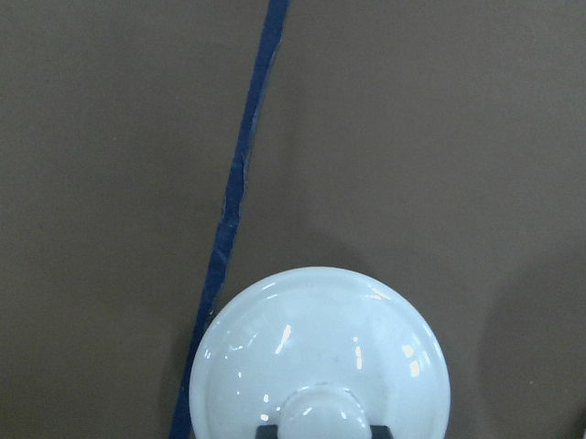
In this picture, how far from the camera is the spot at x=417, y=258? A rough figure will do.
8 in.
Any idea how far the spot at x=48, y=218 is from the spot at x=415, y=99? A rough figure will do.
7 in.
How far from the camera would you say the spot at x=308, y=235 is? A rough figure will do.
8 in.
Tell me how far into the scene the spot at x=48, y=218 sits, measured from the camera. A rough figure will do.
8 in.
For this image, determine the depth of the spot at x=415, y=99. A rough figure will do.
8 in.
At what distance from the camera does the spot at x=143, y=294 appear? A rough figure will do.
8 in.
